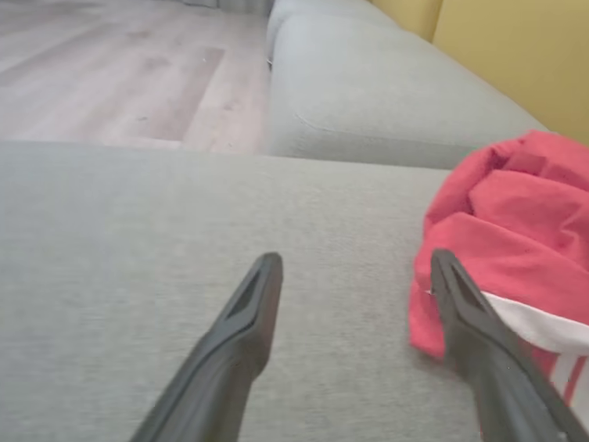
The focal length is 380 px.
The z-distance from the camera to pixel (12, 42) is 1.92 m.
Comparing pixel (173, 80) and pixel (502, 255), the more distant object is pixel (173, 80).
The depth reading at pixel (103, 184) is 0.33 m.
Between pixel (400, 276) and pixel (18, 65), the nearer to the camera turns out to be pixel (400, 276).
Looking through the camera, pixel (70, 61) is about 1.78 m away.
